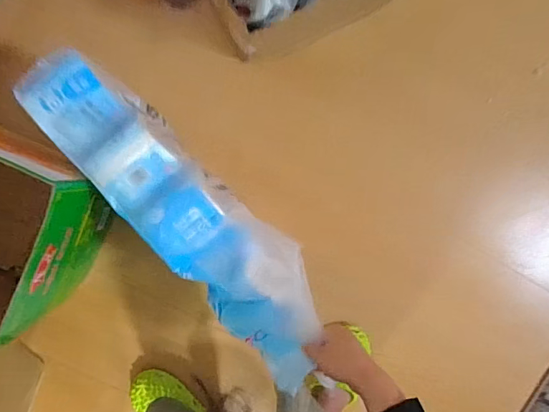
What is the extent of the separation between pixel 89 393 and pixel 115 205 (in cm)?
47.3

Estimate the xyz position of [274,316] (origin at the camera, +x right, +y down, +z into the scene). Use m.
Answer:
(0.000, 0.168, 0.610)

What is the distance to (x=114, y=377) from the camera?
0.84 metres

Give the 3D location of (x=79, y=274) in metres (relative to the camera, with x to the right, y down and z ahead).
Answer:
(-0.342, 0.123, 0.743)

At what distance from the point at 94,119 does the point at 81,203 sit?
0.12 metres

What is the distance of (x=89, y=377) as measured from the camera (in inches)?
32.80

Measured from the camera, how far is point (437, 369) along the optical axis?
91.7 cm

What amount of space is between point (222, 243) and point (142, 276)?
284mm

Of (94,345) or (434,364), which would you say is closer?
(94,345)

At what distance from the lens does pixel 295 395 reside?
59.9 cm

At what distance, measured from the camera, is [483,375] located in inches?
34.42

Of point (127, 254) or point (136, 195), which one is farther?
point (127, 254)

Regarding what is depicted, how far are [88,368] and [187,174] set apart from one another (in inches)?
19.33

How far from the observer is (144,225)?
619mm

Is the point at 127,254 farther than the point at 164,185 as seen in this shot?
Yes

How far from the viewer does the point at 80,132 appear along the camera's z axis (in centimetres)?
60.3

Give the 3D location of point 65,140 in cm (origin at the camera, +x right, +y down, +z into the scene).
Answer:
(-28.6, -8.7, 59.7)

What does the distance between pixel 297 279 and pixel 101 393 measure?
21.35 inches

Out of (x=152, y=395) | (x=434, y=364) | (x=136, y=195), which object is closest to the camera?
(x=136, y=195)

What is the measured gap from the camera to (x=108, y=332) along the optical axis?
82.8 cm

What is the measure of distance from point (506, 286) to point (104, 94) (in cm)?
85.1

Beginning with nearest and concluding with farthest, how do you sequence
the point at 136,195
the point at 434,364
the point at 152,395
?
the point at 136,195, the point at 152,395, the point at 434,364

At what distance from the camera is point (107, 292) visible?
2.718 feet
